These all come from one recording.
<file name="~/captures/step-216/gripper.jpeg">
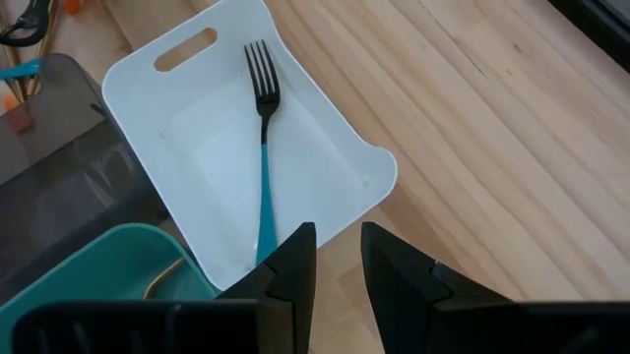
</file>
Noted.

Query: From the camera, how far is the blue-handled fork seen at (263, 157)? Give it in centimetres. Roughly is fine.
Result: About 29 cm.
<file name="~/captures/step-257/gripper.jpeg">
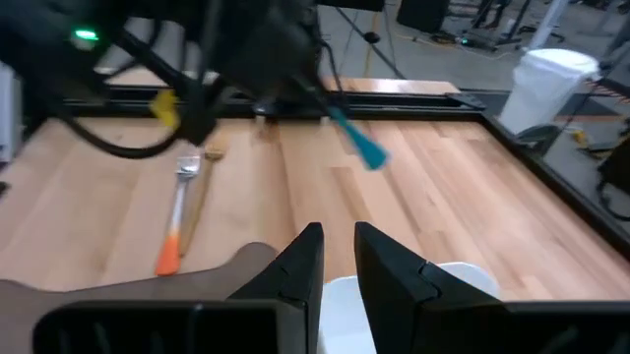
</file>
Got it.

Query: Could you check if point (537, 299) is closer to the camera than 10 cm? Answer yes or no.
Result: No.
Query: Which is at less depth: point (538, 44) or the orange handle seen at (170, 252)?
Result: The orange handle seen at (170, 252).
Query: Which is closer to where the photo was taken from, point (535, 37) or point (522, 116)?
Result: Point (522, 116).
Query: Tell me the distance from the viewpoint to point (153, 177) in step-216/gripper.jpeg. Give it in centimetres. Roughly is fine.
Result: About 21 cm.
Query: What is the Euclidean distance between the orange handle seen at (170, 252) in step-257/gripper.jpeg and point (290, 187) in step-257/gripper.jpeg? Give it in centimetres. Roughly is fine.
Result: About 16 cm.
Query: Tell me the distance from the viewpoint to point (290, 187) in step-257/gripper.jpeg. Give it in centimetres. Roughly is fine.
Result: About 42 cm.
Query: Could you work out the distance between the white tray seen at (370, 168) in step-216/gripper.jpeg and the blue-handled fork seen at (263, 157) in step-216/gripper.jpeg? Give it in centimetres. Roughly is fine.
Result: About 10 cm.
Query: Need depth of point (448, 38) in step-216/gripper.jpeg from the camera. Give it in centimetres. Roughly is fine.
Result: About 33 cm.
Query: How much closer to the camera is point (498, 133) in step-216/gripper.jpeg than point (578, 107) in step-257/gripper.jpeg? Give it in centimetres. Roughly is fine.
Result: 253 cm.
